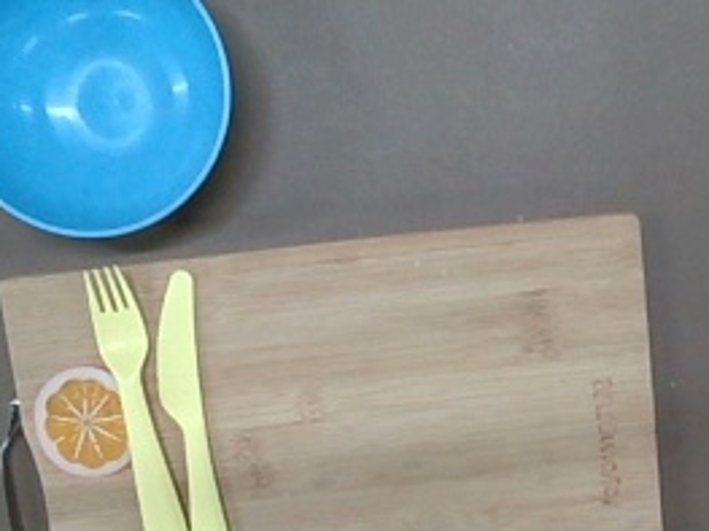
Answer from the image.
Answer with the object that is smaller in real life, the orange seen at (82, 429) or the blue bowl seen at (82, 63).
Answer: orange
To bring the cutting board seen at (429, 402) to the orange seen at (82, 429), is the motion to the right or to the left in the image?
Answer: left
Is the cutting board seen at (429, 402) on the right-hand or left-hand side of the pale yellow knife seen at (179, 346) in this picture?
Answer: right
quick one: in the image, would the pale yellow knife seen at (179, 346) go down or up to get to the blue bowl seen at (82, 63)?
Answer: up
For a robot that picked up the cutting board seen at (429, 402), which way would it carry it to reach the blue bowl seen at (82, 63), left or right in the frame?
Answer: left
which way does the orange seen at (82, 429) move in the image to get to the blue bowl seen at (82, 63), up or down?
Answer: up
Toward the blue bowl seen at (82, 63) in the image: is the cutting board seen at (429, 402) moved up or down?
Answer: up
